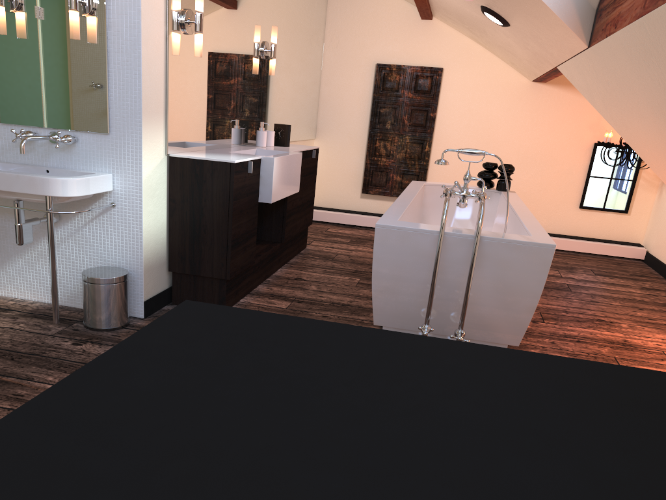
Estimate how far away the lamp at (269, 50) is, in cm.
413.4
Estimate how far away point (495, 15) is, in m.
3.737
